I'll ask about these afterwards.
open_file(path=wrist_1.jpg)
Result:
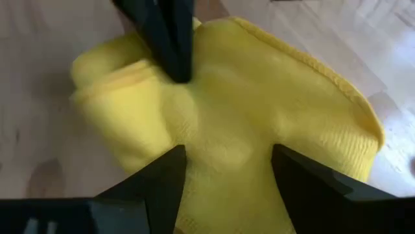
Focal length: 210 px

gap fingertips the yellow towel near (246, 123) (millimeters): 18
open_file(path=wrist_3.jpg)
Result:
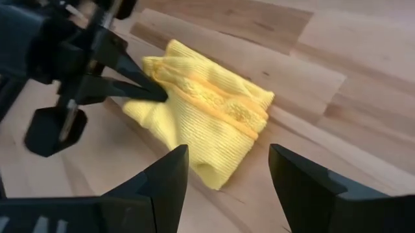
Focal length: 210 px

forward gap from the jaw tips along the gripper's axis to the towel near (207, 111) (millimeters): 76
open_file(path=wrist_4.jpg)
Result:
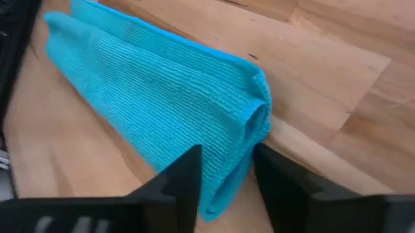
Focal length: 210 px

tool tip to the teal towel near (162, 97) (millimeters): 53
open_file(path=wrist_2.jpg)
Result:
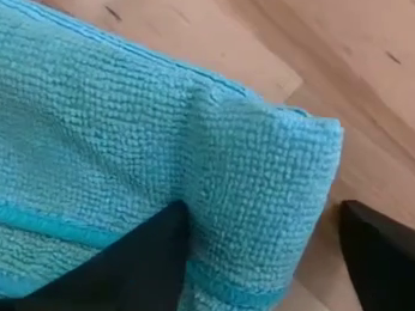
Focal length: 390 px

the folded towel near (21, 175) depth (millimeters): 113
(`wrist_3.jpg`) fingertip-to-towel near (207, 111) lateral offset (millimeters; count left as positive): 14
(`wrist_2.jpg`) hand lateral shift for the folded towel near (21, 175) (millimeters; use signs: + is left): 72
